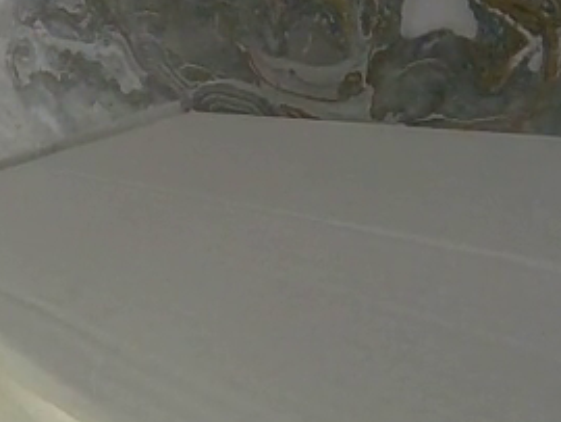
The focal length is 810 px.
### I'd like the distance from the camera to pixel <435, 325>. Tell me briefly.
Measured from the camera, pixel <435, 325> is 0.115 meters away.

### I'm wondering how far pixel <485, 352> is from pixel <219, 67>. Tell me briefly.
The straight-line distance between pixel <219, 67> and pixel <485, 352> is 0.180 meters.

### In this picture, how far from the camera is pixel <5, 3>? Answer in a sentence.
From where the picture was taken, pixel <5, 3> is about 0.353 meters away.

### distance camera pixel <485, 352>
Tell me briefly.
The depth at pixel <485, 352> is 0.107 meters.

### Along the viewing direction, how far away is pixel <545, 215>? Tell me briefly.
Pixel <545, 215> lies at roughly 0.148 meters from the camera.

